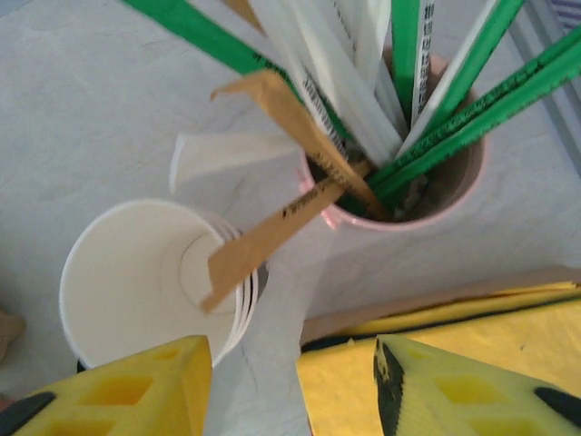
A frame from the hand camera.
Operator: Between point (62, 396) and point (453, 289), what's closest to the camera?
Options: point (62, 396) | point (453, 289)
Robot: point (62, 396)
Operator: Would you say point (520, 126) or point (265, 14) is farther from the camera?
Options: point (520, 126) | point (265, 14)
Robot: point (520, 126)
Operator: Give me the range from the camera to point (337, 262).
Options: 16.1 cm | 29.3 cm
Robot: 29.3 cm
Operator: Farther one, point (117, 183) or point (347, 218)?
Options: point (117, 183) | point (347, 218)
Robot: point (117, 183)
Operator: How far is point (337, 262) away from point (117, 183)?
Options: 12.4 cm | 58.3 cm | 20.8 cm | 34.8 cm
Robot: 20.8 cm
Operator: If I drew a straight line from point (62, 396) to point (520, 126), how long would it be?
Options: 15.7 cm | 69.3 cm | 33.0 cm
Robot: 33.0 cm
